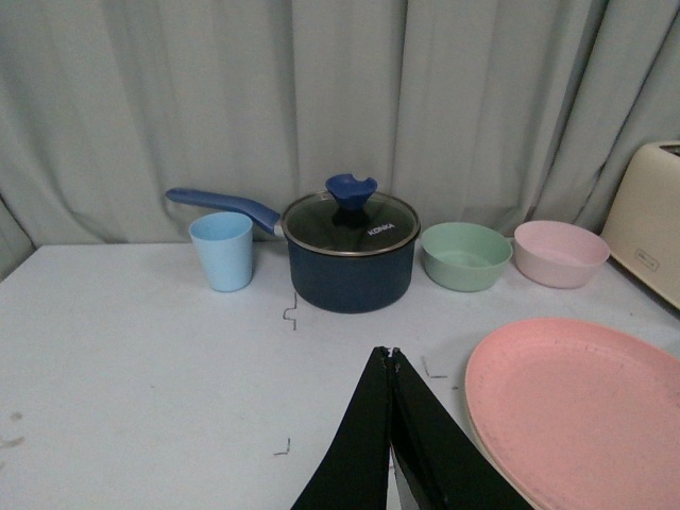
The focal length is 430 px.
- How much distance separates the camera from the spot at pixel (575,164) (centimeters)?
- approximately 57.7 cm
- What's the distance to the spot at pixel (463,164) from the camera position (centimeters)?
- approximately 56.4 cm
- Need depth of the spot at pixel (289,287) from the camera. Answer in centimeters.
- approximately 55.6 cm
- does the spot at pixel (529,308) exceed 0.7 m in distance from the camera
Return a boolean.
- false
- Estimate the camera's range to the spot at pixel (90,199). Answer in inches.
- approximately 22.9 in
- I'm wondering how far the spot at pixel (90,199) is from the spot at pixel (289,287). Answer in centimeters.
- approximately 30.5 cm
